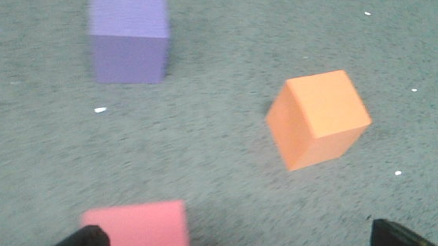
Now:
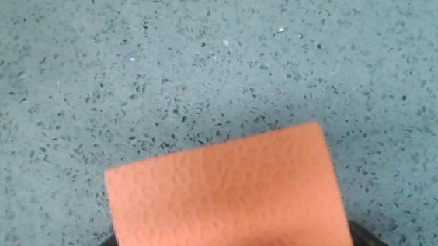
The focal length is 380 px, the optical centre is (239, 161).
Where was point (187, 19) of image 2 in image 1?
[266, 49]
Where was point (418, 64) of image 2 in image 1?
[359, 76]
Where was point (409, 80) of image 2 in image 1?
[356, 81]
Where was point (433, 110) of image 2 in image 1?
[366, 92]
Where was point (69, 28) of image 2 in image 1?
[217, 47]
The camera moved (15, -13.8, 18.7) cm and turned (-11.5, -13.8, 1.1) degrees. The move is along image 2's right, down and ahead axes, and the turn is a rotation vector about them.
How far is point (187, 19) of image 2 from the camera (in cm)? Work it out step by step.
Match in image 1: (266, 49)
Lens distortion: small
Without the rotation = (266, 49) rotated by (11.5, 13.8, -1.1) degrees = (365, -51)
Shift in x = 365 - 187 = 178 px
Pixels from centre = 365 - 239 = 126 px
Depth = (focal length * move right - pixels from centre * move ahead) / shift = (380 * 15 - 126 * 18.7) / 178 = (5700 - 2356.2) / 178 = 3343.8 / 178 = 18.8 cm
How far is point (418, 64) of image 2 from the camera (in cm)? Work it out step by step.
Match in image 1: (359, 76)
Lens distortion: small
Without the rotation = (359, 76) rotated by (11.5, 13.8, -1.1) degrees = (482, -30)
Shift in y = -30 - 64 = -94 px
Pixels from centre = -30 - 161 = -191 px
Depth = (focal length * move down - pixels from centre * move ahead) / shift = (380 * (-13.8) - (-191) * 18.7) / (-94) = (-5244 - (-3571.7)) / (-94) = -1672.3 / (-94) = 17.8 cm
